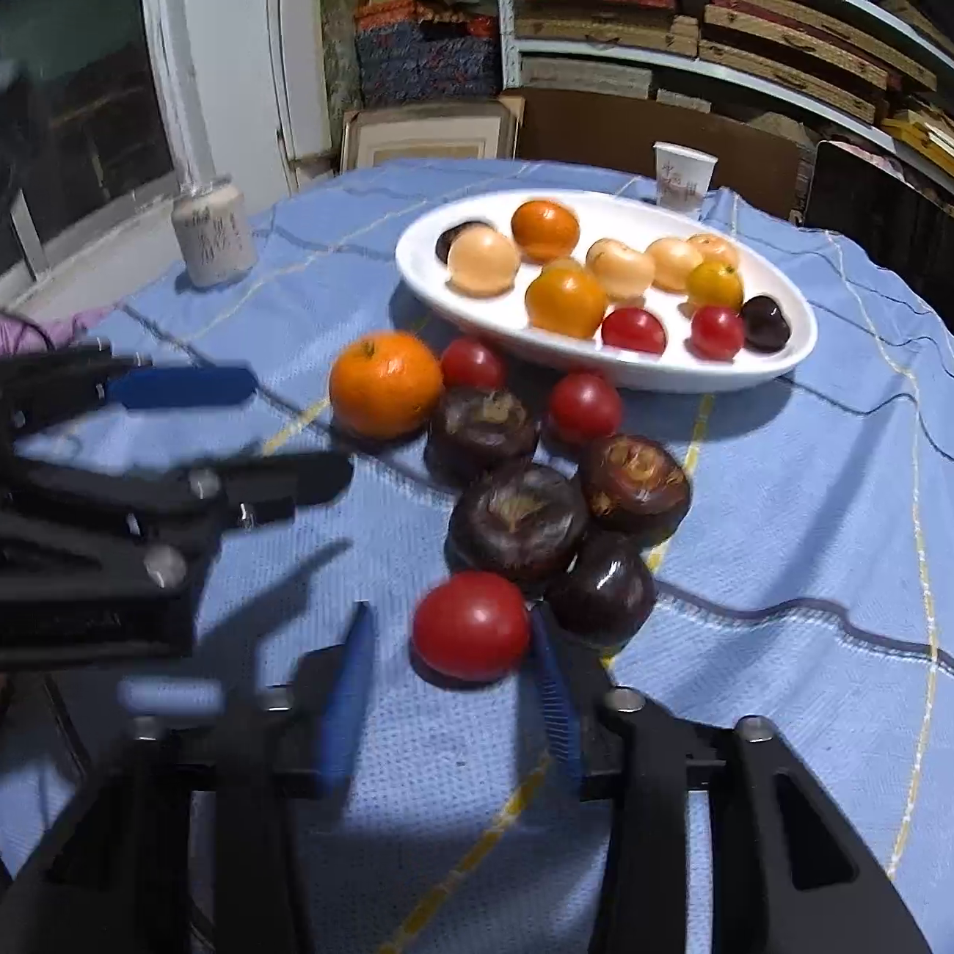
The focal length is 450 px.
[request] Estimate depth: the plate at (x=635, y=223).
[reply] 29.2 centimeters.
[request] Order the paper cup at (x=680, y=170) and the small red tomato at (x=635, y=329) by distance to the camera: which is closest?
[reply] The small red tomato.
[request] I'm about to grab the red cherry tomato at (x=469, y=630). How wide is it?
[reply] 3.0 centimeters.
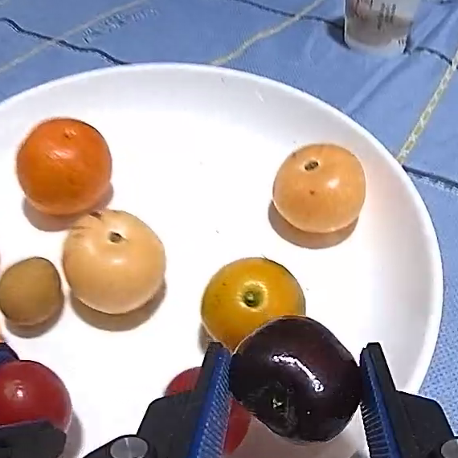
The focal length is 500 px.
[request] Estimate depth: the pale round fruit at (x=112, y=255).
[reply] 17.1 centimeters.
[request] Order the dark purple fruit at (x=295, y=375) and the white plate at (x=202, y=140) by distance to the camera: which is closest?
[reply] The dark purple fruit.
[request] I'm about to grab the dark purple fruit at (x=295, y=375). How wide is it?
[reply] 3.2 centimeters.
